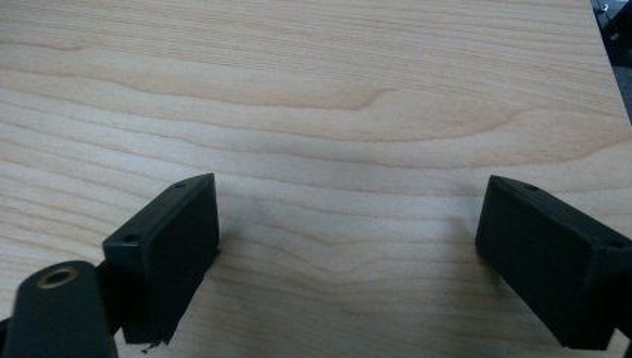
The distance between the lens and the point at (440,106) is 13 centimetres.
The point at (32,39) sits 15 centimetres from the camera.
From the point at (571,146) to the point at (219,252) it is 13 centimetres.
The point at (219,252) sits 10 centimetres from the camera.
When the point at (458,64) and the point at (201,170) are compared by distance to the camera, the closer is the point at (201,170).
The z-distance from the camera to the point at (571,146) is 12 centimetres.
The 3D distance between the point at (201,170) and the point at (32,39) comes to 11 centimetres.
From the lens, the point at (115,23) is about 15 centimetres away.
